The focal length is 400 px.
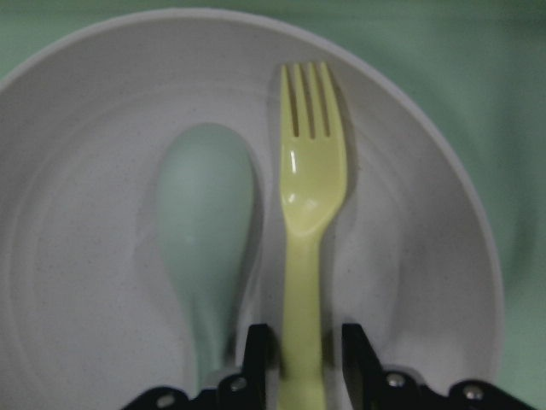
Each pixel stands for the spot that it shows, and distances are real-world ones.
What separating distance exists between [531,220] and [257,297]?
0.350 ft

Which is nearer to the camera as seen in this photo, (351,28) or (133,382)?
(351,28)

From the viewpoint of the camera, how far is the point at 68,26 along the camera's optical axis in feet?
0.492

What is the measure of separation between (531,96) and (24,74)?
0.172m

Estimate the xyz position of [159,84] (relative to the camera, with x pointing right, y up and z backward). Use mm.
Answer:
(-40, 43, -140)

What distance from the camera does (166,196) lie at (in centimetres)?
14.9

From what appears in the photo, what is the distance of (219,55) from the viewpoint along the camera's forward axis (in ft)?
0.430

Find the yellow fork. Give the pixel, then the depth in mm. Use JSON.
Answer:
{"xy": [310, 197], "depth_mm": 140}

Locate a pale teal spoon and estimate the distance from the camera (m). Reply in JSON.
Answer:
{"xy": [205, 221], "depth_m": 0.145}

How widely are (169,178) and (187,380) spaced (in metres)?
0.084

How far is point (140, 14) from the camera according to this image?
0.118 m

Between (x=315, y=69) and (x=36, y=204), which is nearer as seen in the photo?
(x=315, y=69)

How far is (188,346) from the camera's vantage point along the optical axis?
162 millimetres

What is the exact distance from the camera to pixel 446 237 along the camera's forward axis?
133 mm

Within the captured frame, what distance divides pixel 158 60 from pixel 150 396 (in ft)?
0.338

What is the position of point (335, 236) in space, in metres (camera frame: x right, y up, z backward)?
(0.023, -0.011, -0.150)

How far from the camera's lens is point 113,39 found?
0.123 metres

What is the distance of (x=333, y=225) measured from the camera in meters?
0.149
